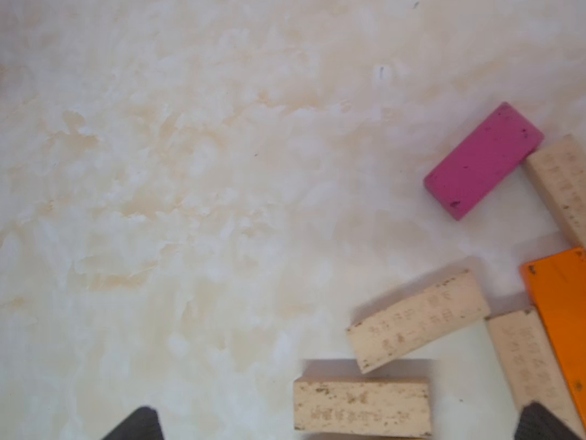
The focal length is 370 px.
### Please tell me how long the plain block at pixel (360, 406) is.
a) 19 millimeters
b) 38 millimeters
c) 74 millimeters
c) 74 millimeters

### Please tell me how long the magenta block at pixel (505, 139) is.
a) 62 millimeters
b) 15 millimeters
c) 31 millimeters
d) 8 millimeters
a) 62 millimeters

### Test: the magenta block at pixel (505, 139) width greater than 10 millimeters?
a) No
b) Yes
b) Yes

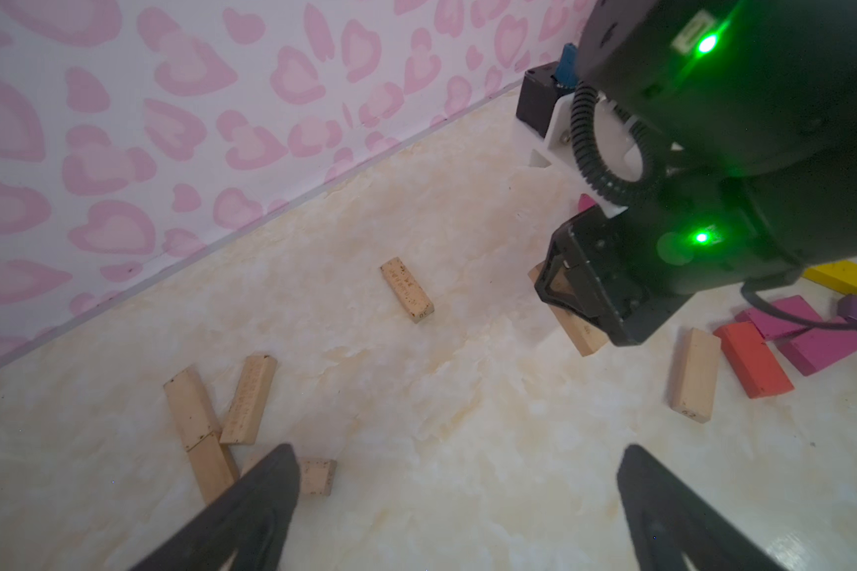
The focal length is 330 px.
### Test: the orange block at pixel (759, 372) width greater than 50 millimeters?
a) No
b) Yes
a) No

